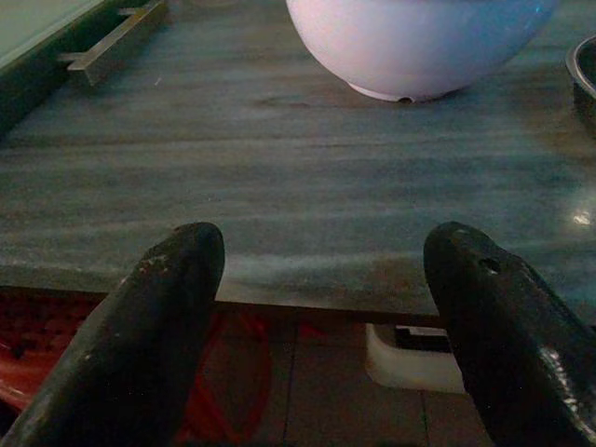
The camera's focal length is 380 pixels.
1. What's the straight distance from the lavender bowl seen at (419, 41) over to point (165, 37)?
21.3 centimeters
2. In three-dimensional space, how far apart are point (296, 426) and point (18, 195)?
70.3 centimeters
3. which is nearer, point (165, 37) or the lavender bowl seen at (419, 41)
the lavender bowl seen at (419, 41)
